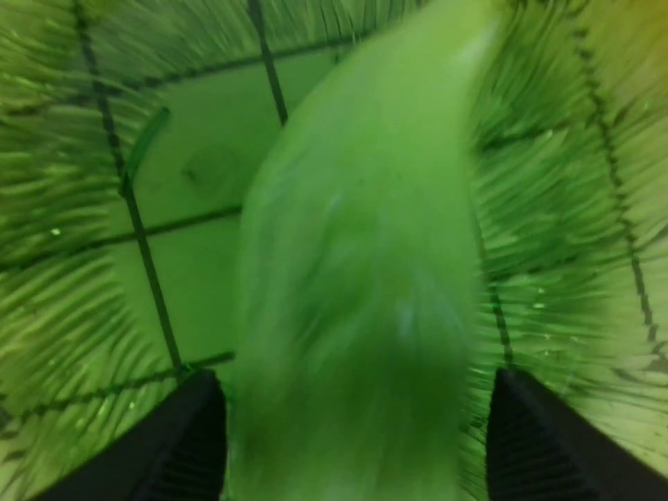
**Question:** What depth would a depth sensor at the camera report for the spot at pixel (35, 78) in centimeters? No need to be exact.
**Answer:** Approx. 16 centimeters

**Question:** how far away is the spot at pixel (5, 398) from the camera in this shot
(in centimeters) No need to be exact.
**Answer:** Approx. 16 centimeters

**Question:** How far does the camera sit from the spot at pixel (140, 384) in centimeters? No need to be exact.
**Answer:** Approx. 17 centimeters

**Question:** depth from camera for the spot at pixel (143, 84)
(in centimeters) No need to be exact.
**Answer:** Approx. 17 centimeters

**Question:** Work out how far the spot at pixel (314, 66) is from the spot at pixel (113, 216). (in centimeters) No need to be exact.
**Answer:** Approx. 7 centimeters

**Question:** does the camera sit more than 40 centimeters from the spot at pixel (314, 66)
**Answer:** No

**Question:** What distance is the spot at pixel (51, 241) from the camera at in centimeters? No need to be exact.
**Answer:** Approx. 17 centimeters

